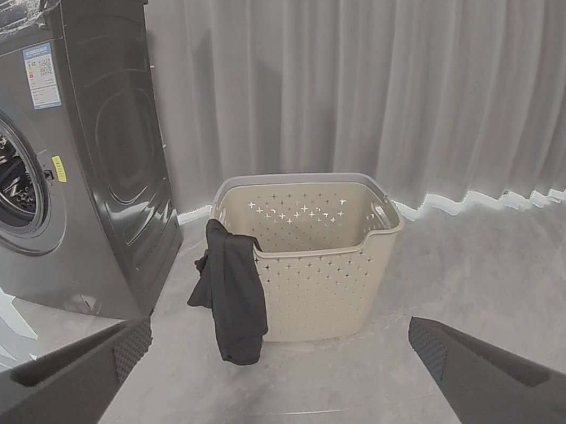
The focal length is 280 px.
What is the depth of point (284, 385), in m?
0.54
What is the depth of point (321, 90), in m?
0.93
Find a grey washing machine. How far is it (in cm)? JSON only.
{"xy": [35, 95], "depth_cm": 38.7}
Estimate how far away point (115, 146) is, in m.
0.56
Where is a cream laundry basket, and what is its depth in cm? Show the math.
Pixel: (327, 231)
Edges: (305, 173), (311, 340)
Span in the image = √((311 - 305)² + (340 - 173)²) = 167 px
True span ≈ 41.8 cm
Distance from the camera = focal length · true span / span in the image = 280 · 41.8 / 167 = 70.1 cm
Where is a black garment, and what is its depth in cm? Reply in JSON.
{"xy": [227, 288], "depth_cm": 47.2}
